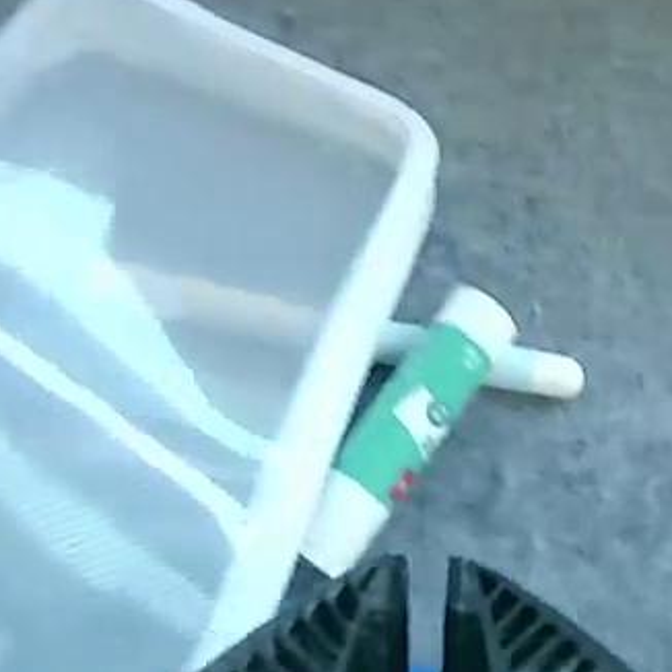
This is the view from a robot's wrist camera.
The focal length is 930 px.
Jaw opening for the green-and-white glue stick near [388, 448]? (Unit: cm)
2 cm
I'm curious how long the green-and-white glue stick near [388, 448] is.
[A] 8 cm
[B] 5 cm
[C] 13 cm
A
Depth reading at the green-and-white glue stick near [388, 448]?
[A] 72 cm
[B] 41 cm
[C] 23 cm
C
